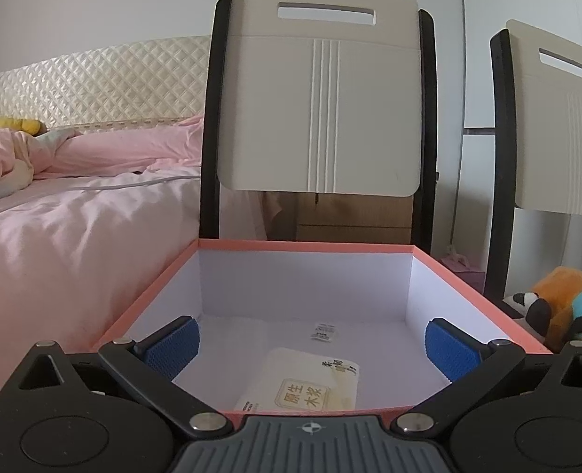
**Question:** Give me the depth of pixel (54, 62).
**Answer:** 1146 mm.

**Question:** Give me the depth of pixel (565, 291).
**Answer:** 339 mm.

**Question:** Give me the depth of pixel (535, 198).
**Answer:** 464 mm.

**Question:** Give me the depth of pixel (172, 233).
**Answer:** 402 mm.

